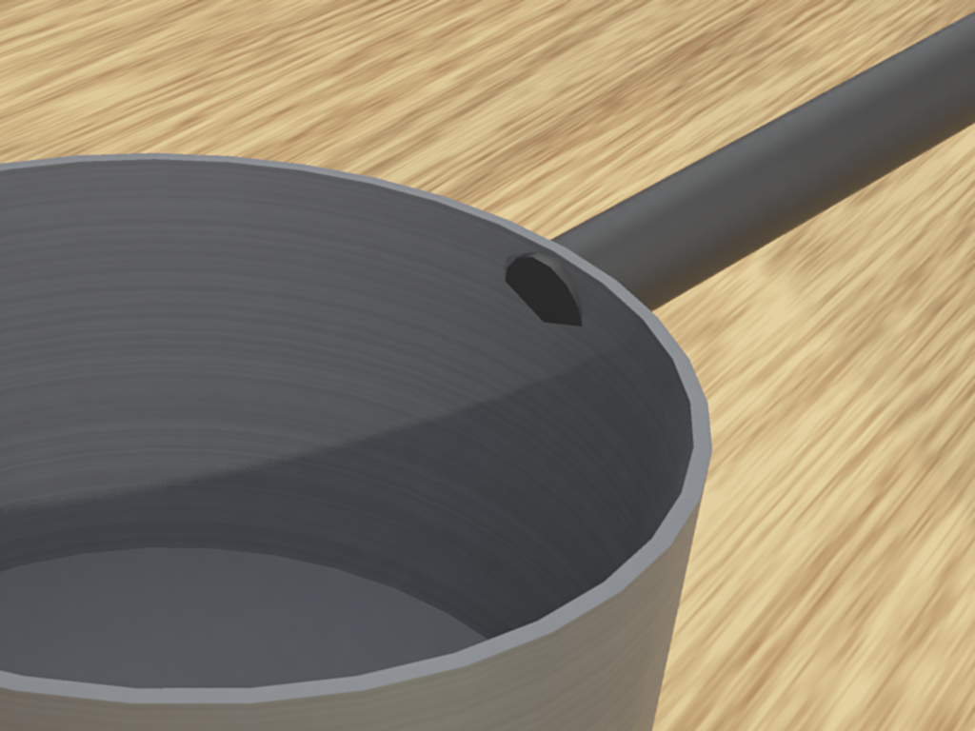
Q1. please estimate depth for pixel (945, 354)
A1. 0.566 metres.

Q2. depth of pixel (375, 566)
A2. 0.437 metres.

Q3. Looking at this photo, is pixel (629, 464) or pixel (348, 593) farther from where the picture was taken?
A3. Pixel (348, 593).

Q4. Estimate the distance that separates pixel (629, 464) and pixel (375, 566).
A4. 0.088 metres.

